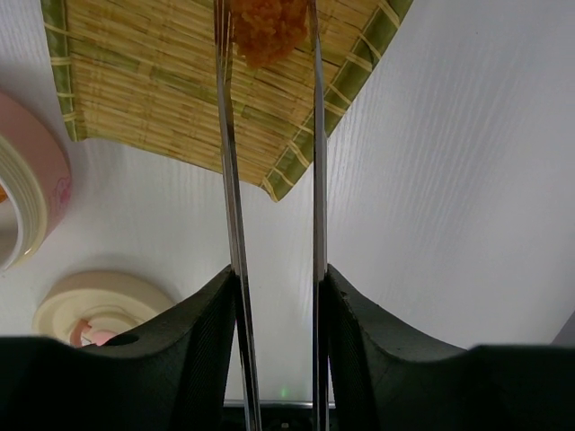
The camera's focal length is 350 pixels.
Input: Report the depth value at the bamboo tray located at 135,90. (in mm) A rough figure will do.
Output: Roughly 188 mm
Input: Report the depth value at the spot at pixel 333,142. (in mm) A rough figure will do.
Output: Roughly 232 mm
Input: Report the depth value at the spot at pixel 228,41. (in mm) A rough figure will do.
Output: Roughly 185 mm
Input: Report the depth value at the pink tub located at 40,153. (in mm) A rough figure will do.
Output: Roughly 199 mm
Input: Report the depth value at the spot at pixel 370,14. (in mm) A rough figure will do.
Output: Roughly 172 mm
Input: Report the depth value at the spot at pixel 487,162. (in mm) A rough figure will do.
Output: Roughly 245 mm
